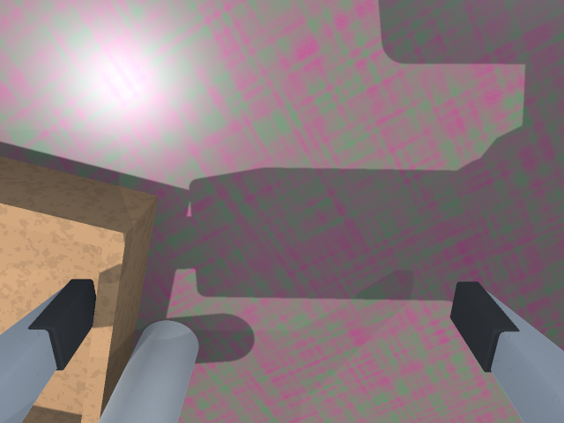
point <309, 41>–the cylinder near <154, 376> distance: 11.4 centimetres.
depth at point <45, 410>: 17.3 centimetres.
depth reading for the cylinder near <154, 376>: 13.1 centimetres.
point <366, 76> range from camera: 12.4 centimetres.
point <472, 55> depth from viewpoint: 12.2 centimetres.
